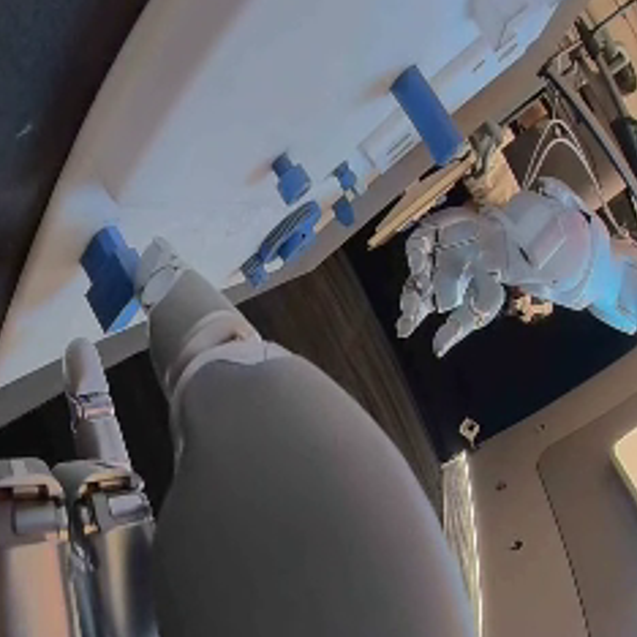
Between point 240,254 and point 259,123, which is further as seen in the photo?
point 240,254

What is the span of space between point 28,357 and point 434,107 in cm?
20.6

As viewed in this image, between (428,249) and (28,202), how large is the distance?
415mm

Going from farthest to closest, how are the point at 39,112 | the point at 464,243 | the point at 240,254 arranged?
the point at 464,243, the point at 240,254, the point at 39,112

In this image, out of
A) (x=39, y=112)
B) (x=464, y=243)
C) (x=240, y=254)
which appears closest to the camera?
(x=39, y=112)

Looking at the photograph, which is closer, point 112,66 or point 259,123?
point 112,66

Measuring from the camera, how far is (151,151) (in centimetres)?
8.1

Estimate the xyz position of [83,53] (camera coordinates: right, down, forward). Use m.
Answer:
(-0.046, -0.051, 0.064)

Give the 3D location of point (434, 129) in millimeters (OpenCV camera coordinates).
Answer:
(54, -67, 161)

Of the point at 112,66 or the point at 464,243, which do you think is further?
the point at 464,243

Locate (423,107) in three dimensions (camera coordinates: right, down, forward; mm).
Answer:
(50, -74, 160)

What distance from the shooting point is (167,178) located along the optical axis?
97 mm

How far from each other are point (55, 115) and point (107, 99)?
0.51 inches

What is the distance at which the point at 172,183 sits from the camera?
0.102 meters

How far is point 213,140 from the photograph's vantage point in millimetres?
100

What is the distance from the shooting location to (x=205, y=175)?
0.114 m

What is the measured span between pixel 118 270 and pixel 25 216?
0.033 meters

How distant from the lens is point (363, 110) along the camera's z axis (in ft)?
0.570

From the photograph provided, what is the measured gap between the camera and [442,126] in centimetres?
16.0

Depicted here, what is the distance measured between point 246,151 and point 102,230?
5.3 centimetres

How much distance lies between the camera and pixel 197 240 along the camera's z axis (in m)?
0.181

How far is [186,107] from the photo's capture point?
0.079 m

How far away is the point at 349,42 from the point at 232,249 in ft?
0.524
